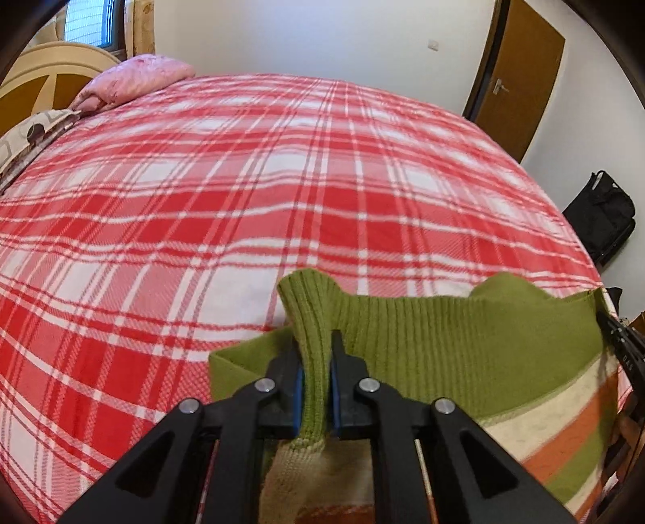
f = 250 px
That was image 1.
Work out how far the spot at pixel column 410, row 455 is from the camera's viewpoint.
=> Approximately 4.6 cm.
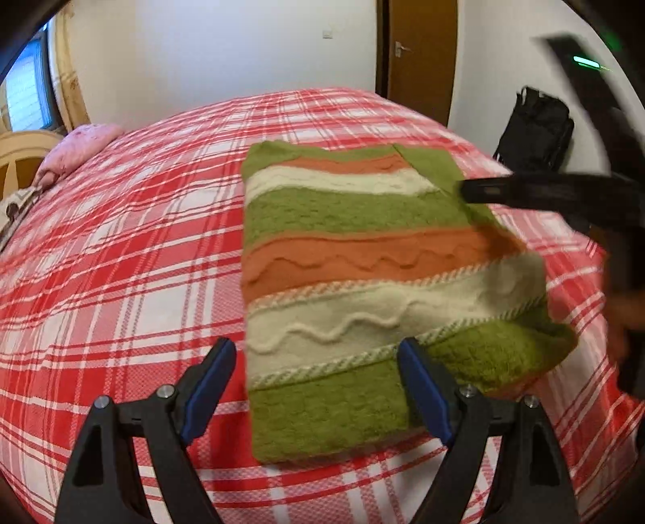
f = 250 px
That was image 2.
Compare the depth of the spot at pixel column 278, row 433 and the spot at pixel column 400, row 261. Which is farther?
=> the spot at pixel column 400, row 261
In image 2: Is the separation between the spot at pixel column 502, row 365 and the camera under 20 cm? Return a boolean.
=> True
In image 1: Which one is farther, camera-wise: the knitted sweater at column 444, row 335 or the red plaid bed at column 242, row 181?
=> It would be the red plaid bed.
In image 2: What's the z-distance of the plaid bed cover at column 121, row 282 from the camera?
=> About 18.7 cm from the camera.
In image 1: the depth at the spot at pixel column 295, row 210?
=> Somewhere near 20.5 cm.
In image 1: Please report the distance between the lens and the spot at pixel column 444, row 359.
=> Depth: 11.9 cm.
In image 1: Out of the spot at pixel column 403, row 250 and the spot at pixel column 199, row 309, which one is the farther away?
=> The spot at pixel column 403, row 250 is more distant.
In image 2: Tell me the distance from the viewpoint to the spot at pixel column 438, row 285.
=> Somewhere near 13.1 cm.
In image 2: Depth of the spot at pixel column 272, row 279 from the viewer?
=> Looks like 13.0 cm.
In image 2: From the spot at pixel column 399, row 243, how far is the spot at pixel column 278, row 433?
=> 12.6 cm or so.
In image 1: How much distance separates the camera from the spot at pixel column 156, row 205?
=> Roughly 20.4 cm.
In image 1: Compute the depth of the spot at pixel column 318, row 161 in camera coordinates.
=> 26.1 cm, roughly.
